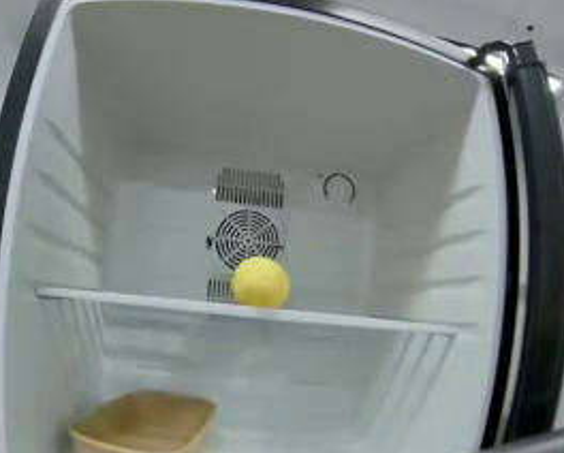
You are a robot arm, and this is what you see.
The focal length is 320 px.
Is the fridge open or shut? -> The fridge is open.
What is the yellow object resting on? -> The fridge shelf
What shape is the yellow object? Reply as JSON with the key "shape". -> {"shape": "round"}
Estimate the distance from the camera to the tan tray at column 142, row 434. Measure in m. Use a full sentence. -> The camera is separated from the tan tray at column 142, row 434 by 0.294 metres.
